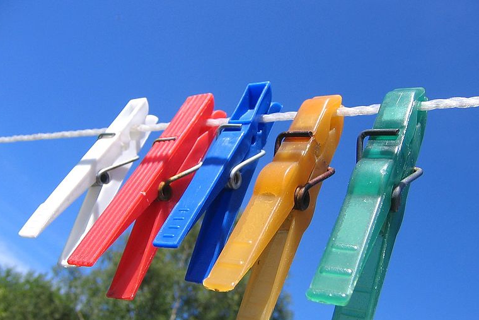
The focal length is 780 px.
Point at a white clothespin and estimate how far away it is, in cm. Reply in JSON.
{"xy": [94, 176], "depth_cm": 28.8}
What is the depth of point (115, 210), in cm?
25.8
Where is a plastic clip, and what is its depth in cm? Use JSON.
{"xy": [370, 217], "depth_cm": 21.4}
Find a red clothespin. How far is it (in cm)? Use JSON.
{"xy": [150, 195], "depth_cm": 26.5}
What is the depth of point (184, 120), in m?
0.288
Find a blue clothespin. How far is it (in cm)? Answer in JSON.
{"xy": [221, 182], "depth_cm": 25.6}
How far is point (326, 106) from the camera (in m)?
0.257
